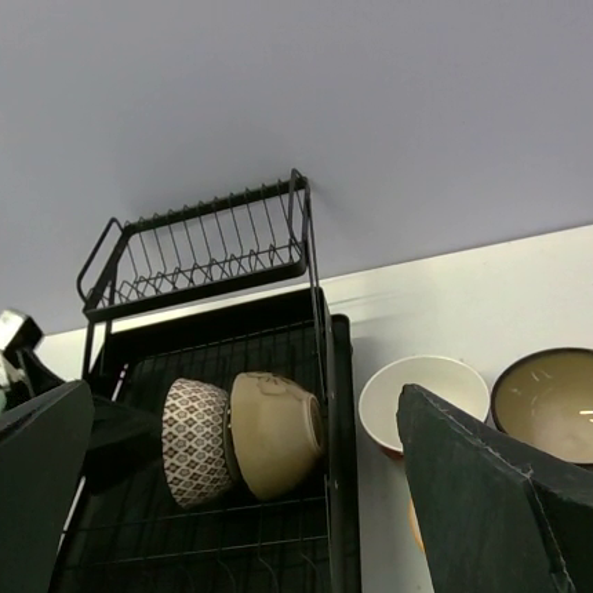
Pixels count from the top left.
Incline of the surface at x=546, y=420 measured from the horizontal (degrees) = 28
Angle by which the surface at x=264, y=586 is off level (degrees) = 3
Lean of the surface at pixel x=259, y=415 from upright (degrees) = 54
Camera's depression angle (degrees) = 35
